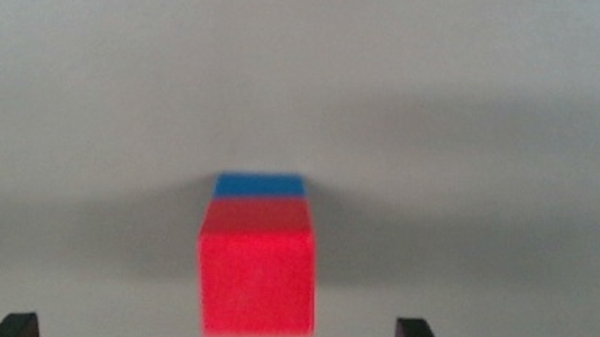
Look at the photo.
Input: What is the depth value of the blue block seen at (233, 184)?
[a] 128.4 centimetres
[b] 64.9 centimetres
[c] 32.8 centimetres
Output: [c] 32.8 centimetres
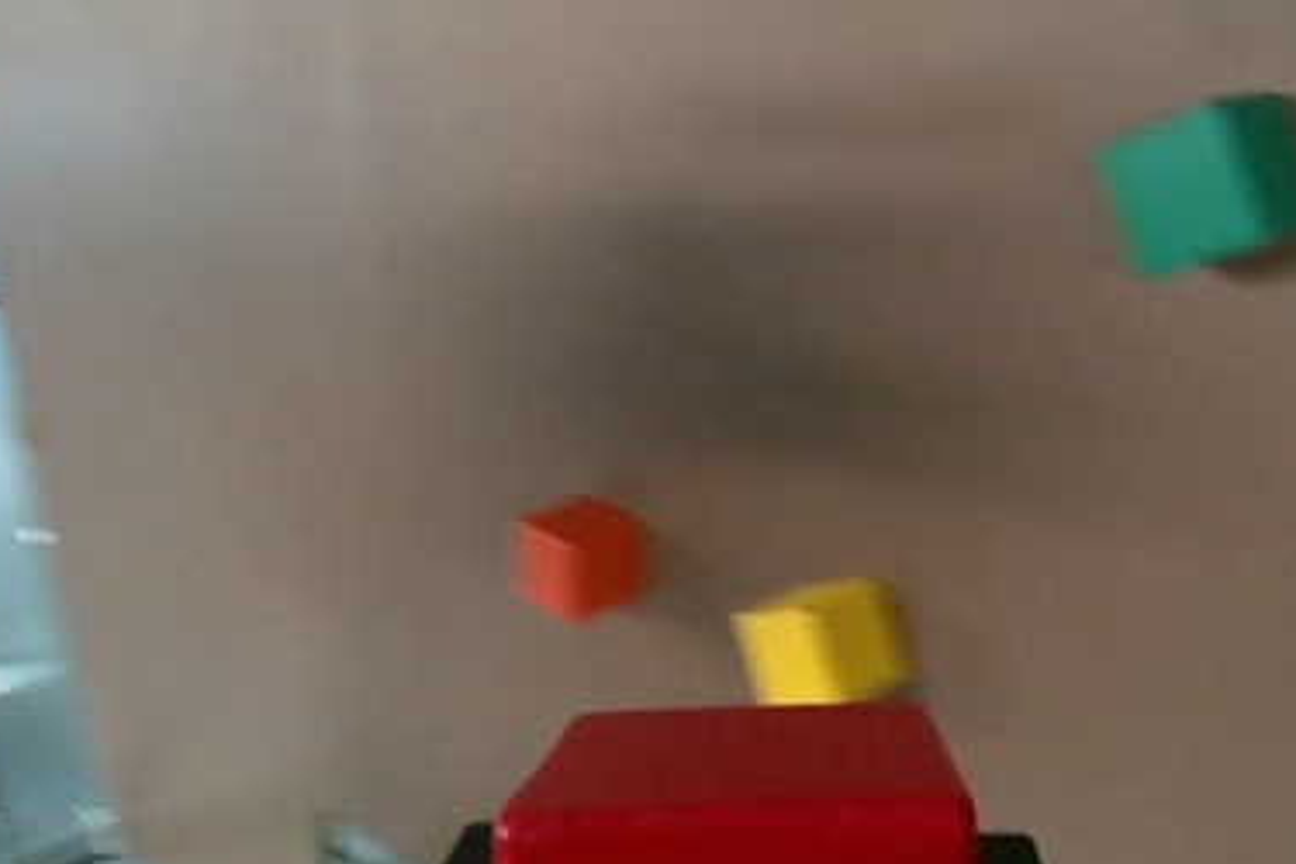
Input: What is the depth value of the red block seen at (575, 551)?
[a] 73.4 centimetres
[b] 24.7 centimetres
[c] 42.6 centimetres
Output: [a] 73.4 centimetres
